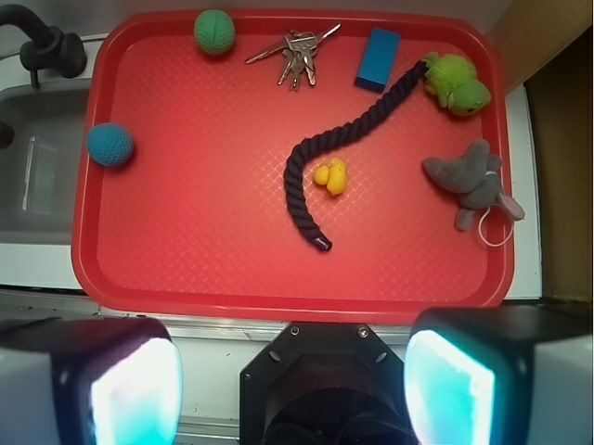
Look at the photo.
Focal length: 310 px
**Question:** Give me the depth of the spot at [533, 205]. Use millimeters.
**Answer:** 305 millimeters

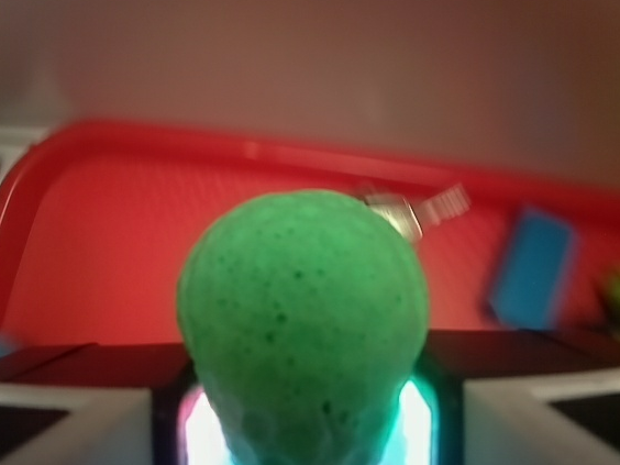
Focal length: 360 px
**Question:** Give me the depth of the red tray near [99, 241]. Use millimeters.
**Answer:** 198 millimeters

